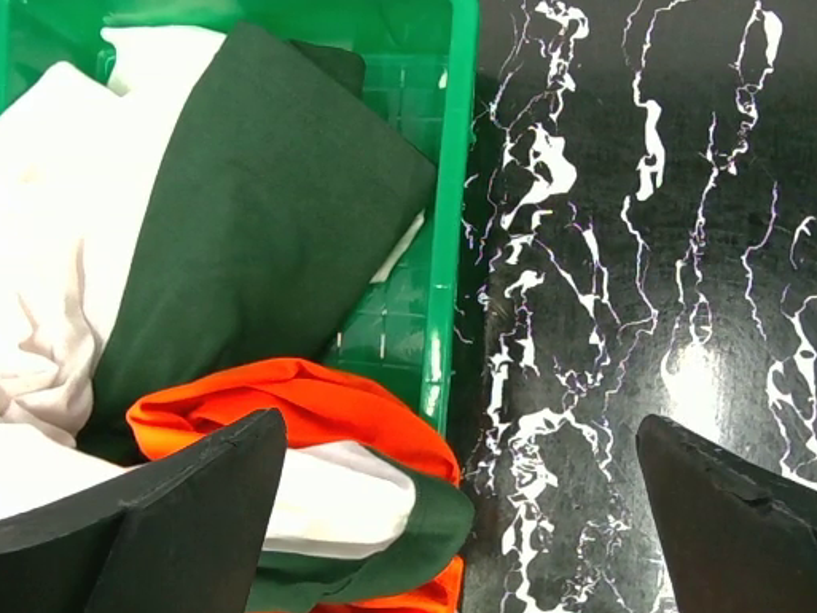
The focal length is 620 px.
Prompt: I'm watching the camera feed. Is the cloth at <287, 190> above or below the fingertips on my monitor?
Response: Above

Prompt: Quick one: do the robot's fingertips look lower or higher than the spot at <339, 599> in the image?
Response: Higher

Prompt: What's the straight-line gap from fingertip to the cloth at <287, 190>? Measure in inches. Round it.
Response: Approx. 8 in

